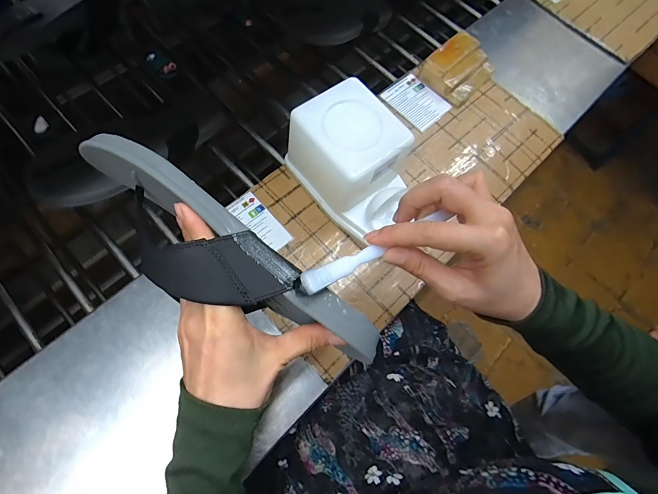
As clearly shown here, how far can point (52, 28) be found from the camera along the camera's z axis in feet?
1.75

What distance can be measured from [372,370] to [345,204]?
0.695 feet

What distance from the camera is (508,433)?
487 mm

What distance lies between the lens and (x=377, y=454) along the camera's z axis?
380mm

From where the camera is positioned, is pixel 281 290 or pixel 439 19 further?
pixel 439 19

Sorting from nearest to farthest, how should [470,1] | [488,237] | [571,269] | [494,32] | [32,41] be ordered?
[488,237], [32,41], [494,32], [470,1], [571,269]

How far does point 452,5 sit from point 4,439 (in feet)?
3.12

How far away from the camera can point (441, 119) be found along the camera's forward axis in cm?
54.0

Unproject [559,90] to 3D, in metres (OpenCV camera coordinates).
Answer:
(0.376, -0.257, 0.608)

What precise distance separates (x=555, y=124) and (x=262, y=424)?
597 millimetres

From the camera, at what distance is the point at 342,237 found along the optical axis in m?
0.46

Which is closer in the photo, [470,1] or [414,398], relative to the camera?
[414,398]

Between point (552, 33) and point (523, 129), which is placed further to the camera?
point (552, 33)

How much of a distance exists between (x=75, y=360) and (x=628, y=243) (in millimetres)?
1814

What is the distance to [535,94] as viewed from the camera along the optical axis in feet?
1.97

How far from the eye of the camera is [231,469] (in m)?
0.23

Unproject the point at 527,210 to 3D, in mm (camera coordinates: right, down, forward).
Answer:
(803, -154, 1529)

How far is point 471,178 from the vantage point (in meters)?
0.28

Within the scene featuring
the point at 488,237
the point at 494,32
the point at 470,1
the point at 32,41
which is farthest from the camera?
the point at 470,1

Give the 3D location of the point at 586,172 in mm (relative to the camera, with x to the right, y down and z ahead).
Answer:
(1132, -336, 1664)

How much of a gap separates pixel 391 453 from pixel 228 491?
7.80 inches

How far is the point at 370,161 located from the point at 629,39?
64.1cm

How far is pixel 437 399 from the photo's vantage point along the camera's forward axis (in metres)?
0.44
